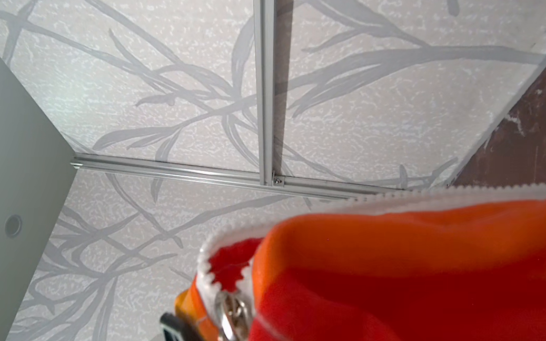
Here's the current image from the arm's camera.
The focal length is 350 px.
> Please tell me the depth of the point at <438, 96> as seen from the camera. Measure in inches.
25.9 in.
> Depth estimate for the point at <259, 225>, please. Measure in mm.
115 mm.
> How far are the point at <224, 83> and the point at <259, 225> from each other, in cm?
60.5 cm.
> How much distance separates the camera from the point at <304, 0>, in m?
0.538 m.
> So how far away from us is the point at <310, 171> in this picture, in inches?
35.0 in.
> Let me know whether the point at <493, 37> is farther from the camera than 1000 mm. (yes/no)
No.
